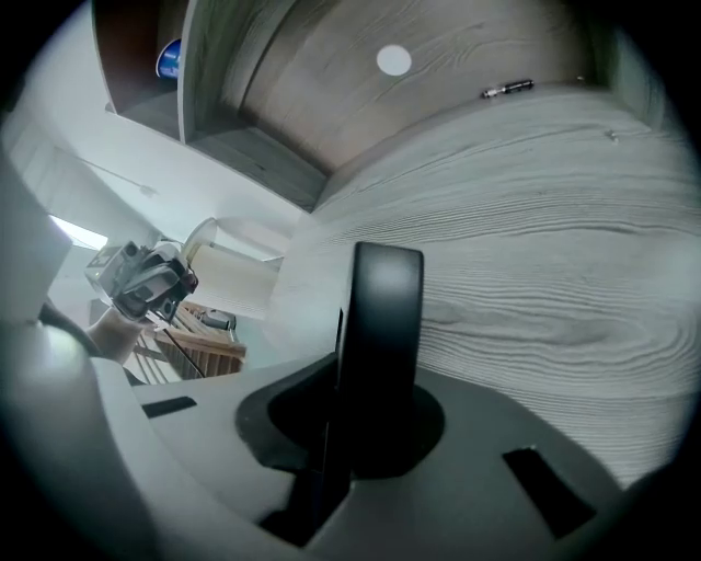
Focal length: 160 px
- the depth at pixel (x=484, y=363) in mm? Leave out the unit.
= 86
- the depth at pixel (x=427, y=368) in mm? Leave out the unit.
= 112
- the depth at pixel (x=297, y=249) in mm? Leave out the unit.
= 394
